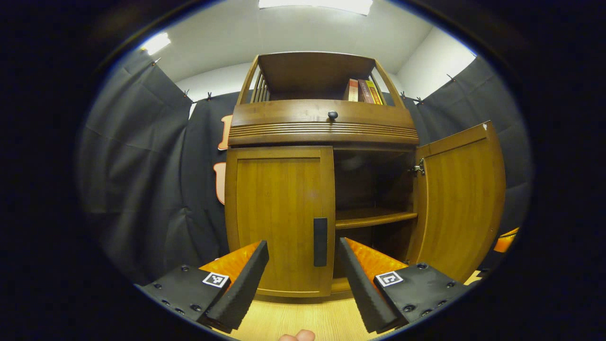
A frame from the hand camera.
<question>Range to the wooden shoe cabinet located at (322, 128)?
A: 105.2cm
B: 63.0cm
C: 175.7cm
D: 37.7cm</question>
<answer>D</answer>
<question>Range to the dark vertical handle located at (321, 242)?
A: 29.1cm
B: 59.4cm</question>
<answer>A</answer>
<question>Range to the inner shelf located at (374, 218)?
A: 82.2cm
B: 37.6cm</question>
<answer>B</answer>
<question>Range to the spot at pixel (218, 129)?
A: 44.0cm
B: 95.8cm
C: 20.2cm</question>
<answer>B</answer>
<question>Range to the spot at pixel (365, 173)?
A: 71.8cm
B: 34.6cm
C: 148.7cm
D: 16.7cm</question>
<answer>A</answer>
